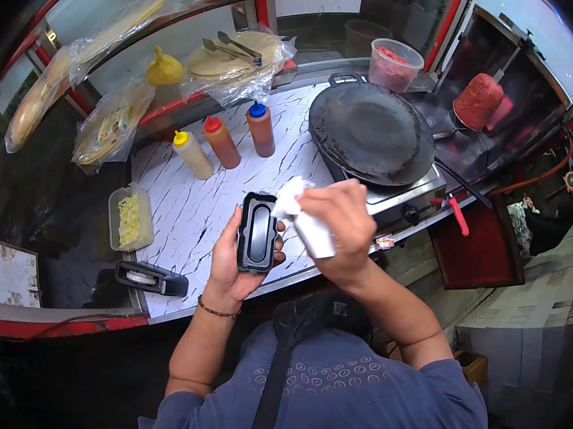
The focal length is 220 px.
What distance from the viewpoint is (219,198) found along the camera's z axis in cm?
61.8

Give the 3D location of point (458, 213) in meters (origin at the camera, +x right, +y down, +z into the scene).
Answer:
(0.525, -0.010, 0.523)

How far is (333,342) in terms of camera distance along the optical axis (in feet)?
1.091

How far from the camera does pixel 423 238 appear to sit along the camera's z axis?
151.6 cm

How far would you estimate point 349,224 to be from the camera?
0.210 meters

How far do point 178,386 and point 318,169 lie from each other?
63.8 centimetres

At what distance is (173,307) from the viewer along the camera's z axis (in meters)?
0.524

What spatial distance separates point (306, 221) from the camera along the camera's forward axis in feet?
0.751

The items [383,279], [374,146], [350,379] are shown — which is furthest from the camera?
[374,146]

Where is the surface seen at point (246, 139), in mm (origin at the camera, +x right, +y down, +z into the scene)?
(-127, -242, 671)

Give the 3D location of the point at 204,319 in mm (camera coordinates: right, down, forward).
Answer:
(-124, 156, 287)

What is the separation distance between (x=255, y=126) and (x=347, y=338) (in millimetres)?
512

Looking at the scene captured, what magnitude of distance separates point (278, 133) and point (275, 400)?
68.5 centimetres

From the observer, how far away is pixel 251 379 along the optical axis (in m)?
0.239

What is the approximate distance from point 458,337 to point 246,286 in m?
2.045

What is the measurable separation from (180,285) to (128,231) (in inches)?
10.11

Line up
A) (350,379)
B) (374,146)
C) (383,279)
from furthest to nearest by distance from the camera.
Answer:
(374,146)
(383,279)
(350,379)

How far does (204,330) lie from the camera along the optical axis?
28.7 cm

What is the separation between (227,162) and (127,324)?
551 millimetres

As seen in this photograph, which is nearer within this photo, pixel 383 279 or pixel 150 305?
pixel 383 279

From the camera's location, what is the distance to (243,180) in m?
0.633

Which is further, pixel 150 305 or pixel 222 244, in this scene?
pixel 150 305
